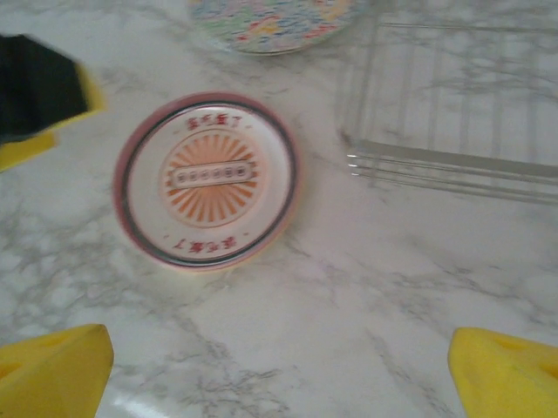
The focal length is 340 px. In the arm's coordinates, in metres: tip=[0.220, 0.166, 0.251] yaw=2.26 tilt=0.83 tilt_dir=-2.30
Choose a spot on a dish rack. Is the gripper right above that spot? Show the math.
Dish rack: at (446, 104)
Spot straight below the gripper: (322, 350)
Error right in the picture ≈ 0.145 m
Error up in the picture ≈ 0.252 m
Picture right, in the arm's axes = (cos(yaw), sin(yaw)) = (cos(2.26), sin(2.26)) = (-0.636, 0.772)
Picture up, in the arm's axes = (-sin(yaw), cos(yaw)) = (-0.772, -0.636)
Move = error right * picture right + error up * picture up = 0.145 * (-0.636, 0.772) + 0.252 * (-0.772, -0.636) = (-0.287, -0.048) m
Goal = tip + move = (0.220, 0.166) + (-0.287, -0.048) = (-0.067, 0.118) m
Distance to move = sqrt((-0.287)^2 + (-0.048)^2) = 0.291 m
Lined up (within 0.02 m)? 0.291 >= 0.02, so no
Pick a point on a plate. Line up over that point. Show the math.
Plate: at (207, 171)
Spot straight below the gripper: (322, 350)
Error right in the picture ≈ -0.115 m
Error up in the picture ≈ 0.178 m
Picture right, in the arm's axes = (cos(yaw), sin(yaw)) = (cos(2.26), sin(2.26)) = (-0.636, 0.772)
Picture up, in the arm's axes = (-sin(yaw), cos(yaw)) = (-0.772, -0.636)
Move = error right * picture right + error up * picture up = -0.115 * (-0.636, 0.772) + 0.178 * (-0.772, -0.636) = (-0.064, -0.202) m
Goal = tip + move = (0.220, 0.166) + (-0.064, -0.202) = (0.156, -0.036) m
Distance to move = sqrt((-0.064)^2 + (-0.202)^2) = 0.212 m
Lined up before the move (within 0.02 m)? 0.212 >= 0.02, so no
